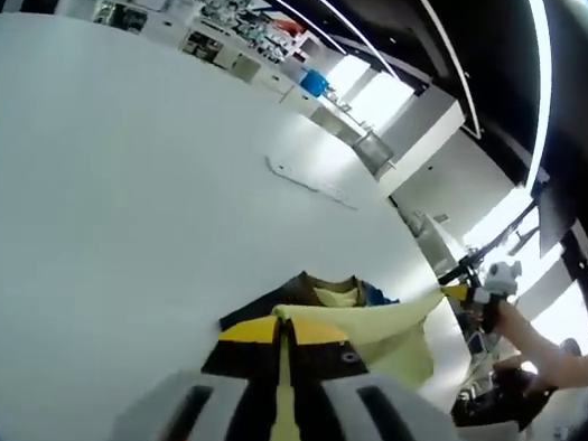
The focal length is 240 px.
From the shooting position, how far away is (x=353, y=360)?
7.0cm

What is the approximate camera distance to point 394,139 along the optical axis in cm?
414.6

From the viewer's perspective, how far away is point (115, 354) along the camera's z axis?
0.107m

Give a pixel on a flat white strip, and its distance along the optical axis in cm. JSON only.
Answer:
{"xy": [310, 180], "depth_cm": 51.8}

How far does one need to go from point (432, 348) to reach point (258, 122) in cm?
68.7

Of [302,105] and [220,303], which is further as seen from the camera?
[302,105]

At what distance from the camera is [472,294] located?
13.07 inches

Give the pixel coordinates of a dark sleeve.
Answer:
(259,312)

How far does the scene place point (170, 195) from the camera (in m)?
0.234

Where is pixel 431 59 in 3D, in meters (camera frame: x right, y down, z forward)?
(2.489, -2.812, 2.918)

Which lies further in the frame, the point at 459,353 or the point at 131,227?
the point at 459,353

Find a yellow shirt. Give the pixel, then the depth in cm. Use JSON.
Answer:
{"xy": [390, 331], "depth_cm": 20.0}

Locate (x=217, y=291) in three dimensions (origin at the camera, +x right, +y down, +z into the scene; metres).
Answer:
(-0.069, 0.066, 0.202)

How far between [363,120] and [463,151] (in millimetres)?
2626

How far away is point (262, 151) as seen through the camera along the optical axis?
1.505 feet

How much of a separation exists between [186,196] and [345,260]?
0.273 m

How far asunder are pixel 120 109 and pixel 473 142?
232.18 inches

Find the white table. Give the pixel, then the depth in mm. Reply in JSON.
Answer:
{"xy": [81, 180], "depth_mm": 159}

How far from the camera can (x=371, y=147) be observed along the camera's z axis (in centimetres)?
291.8

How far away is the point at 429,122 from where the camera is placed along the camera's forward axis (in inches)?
142.98

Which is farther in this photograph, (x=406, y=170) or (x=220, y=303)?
(x=406, y=170)
